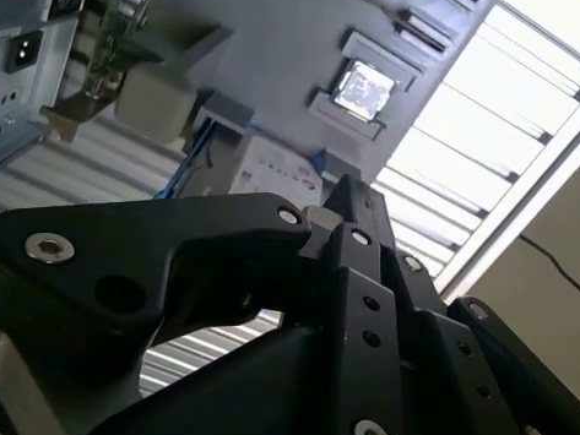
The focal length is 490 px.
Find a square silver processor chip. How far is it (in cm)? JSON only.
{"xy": [363, 92], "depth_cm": 33.8}
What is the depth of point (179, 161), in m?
0.387
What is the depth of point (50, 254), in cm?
7.0
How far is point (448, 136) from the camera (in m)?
0.376
